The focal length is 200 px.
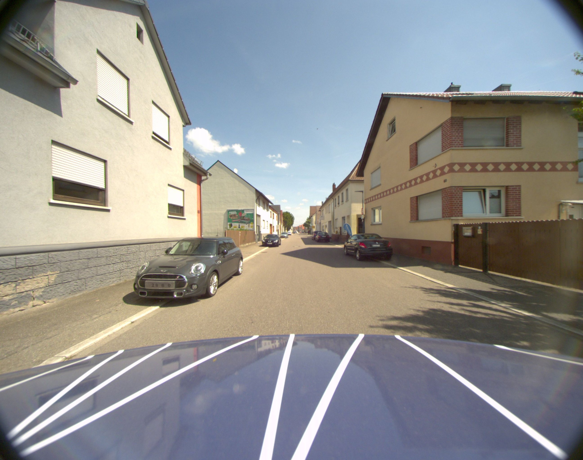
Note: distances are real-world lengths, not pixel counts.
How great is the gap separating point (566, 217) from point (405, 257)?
6.28 meters

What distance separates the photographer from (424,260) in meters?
9.84

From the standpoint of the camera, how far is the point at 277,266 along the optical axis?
980 cm

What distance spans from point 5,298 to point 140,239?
3.43m

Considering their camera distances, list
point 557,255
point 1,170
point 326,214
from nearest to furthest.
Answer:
point 1,170
point 557,255
point 326,214

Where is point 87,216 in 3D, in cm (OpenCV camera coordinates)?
(-518, -39, 516)

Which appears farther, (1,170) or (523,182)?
(523,182)

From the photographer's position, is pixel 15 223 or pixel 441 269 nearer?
pixel 15 223

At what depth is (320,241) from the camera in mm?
30821

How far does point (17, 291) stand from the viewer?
12.5 ft

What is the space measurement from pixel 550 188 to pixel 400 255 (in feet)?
21.0

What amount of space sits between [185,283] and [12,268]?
9.69 ft

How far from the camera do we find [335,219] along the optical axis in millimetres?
31263

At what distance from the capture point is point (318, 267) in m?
9.36

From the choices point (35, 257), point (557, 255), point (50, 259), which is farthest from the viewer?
point (557, 255)

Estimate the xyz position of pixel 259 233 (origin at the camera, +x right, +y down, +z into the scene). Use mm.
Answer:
(-5025, 214, 31329)

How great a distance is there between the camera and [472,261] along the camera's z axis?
7383 millimetres

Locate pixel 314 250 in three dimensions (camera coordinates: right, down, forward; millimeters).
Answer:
(1916, 1547, 17788)

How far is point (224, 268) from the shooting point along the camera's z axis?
19.1 feet

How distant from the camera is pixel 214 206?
1096 inches

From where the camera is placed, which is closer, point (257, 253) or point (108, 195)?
point (108, 195)

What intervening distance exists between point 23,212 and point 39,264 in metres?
1.06

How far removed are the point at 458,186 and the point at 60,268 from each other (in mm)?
12571
